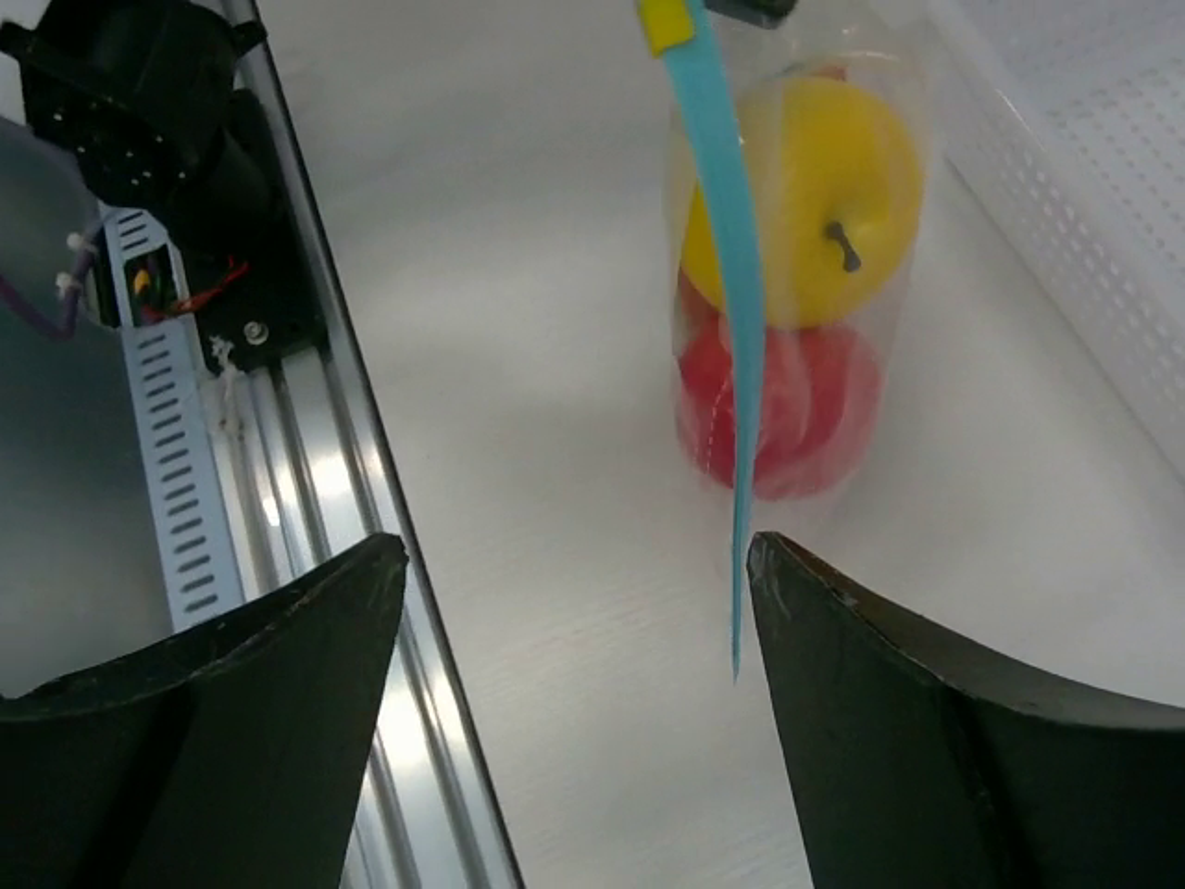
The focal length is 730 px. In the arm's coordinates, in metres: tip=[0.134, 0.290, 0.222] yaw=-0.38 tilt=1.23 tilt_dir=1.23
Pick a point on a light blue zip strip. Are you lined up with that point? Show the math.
Light blue zip strip: at (693, 63)
Spot straight below the gripper: (632, 647)
Offset right in the picture ≈ 0.030 m
Offset up in the picture ≈ 0.109 m
Picture right, in the arm's axes = (cos(yaw), sin(yaw)) = (cos(-0.38), sin(-0.38)) = (0.929, -0.371)
Picture up, in the arm's axes = (-sin(yaw), cos(yaw)) = (0.371, 0.929)
Move = offset right × picture right + offset up × picture up = 0.030 × (0.929, -0.371) + 0.109 × (0.371, 0.929) = (0.068, 0.090) m
Target = tip + move = (0.134, 0.290) + (0.068, 0.090) = (0.202, 0.380) m
Length of the move = √(0.068² + 0.090²) = 0.113 m
Lined up (within 0.02 m)? 0.113 ≥ 0.02, so no
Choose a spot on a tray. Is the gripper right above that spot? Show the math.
Tray: at (1060, 91)
Spot straight below the gripper: (632, 647)
Offset right in the picture ≈ 0.250 m
Offset up in the picture ≈ 0.300 m
Picture right, in the arm's axes = (cos(yaw), sin(yaw)) = (cos(-0.38), sin(-0.38)) = (0.929, -0.371)
Picture up, in the arm's axes = (-sin(yaw), cos(yaw)) = (0.371, 0.929)
Move = offset right × picture right + offset up × picture up = 0.250 × (0.929, -0.371) + 0.300 × (0.371, 0.929) = (0.344, 0.186) m
Target = tip + move = (0.134, 0.290) + (0.344, 0.186) = (0.478, 0.476) m
Length of the move = √(0.344² + 0.186²) = 0.391 m
Lined up (within 0.02 m)? 0.391 ≥ 0.02, so no
